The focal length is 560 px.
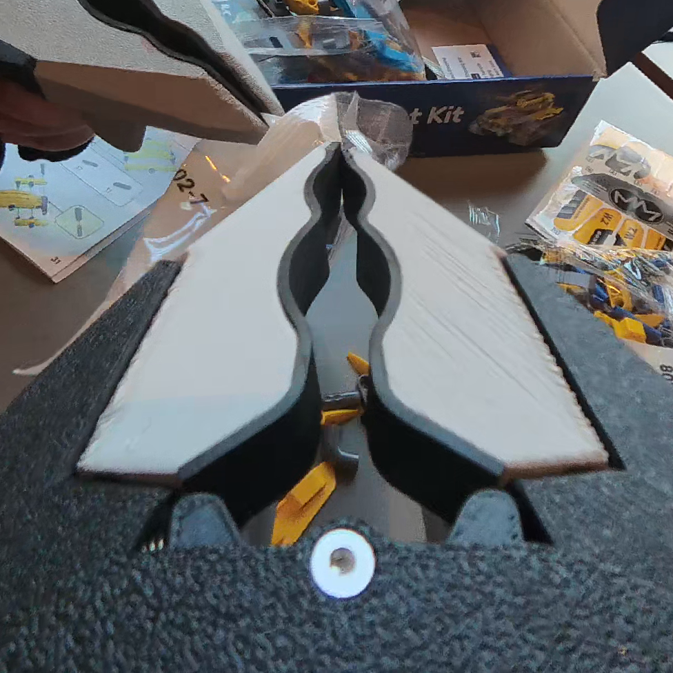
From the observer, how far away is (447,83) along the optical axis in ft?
0.902

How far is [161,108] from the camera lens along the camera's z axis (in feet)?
0.468

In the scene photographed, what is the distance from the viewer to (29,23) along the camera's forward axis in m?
0.134

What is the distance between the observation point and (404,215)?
0.343 ft

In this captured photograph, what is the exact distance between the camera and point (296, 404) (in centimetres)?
7.5

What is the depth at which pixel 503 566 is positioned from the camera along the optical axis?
58 millimetres

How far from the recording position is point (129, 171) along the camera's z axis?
0.299m

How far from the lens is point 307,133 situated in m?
0.144

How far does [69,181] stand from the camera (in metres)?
0.293
